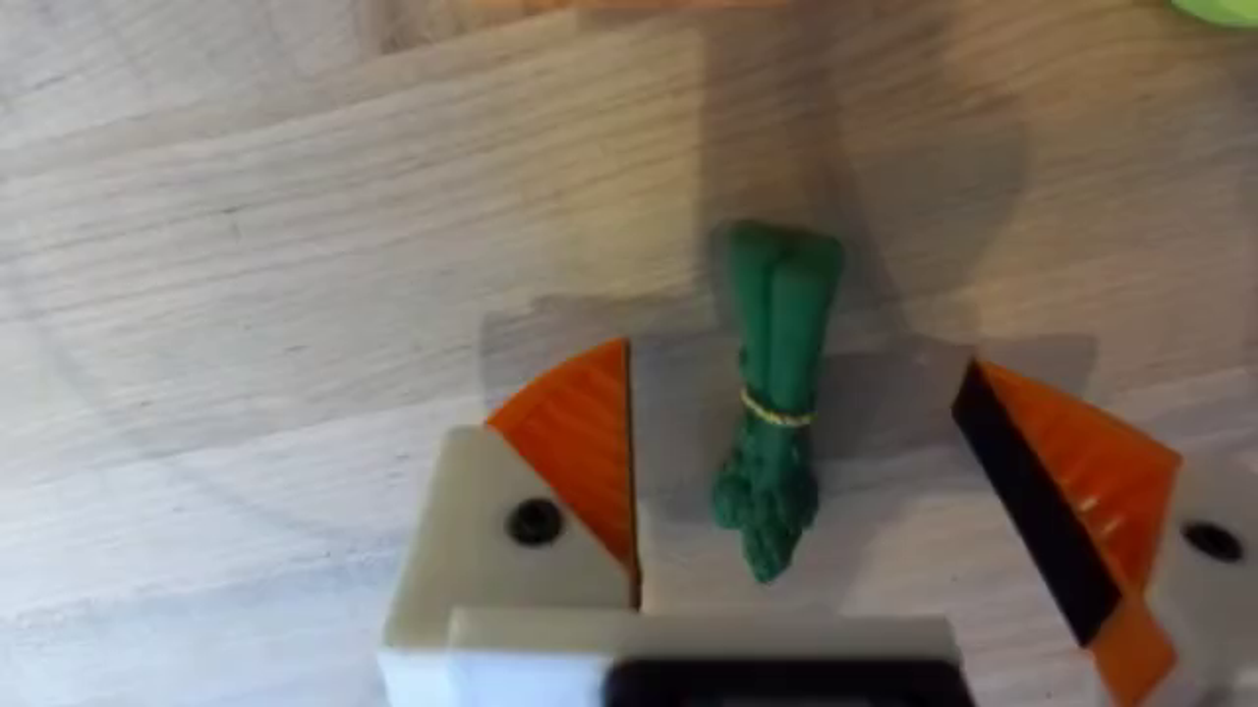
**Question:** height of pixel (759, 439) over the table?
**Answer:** roughly 2.1 cm

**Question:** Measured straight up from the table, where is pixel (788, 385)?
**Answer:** roughly 2.4 cm

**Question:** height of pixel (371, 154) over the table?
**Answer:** roughly 0.0 cm

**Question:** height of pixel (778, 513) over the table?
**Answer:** roughly 2.7 cm

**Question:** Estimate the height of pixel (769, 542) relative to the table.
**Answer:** roughly 2.9 cm

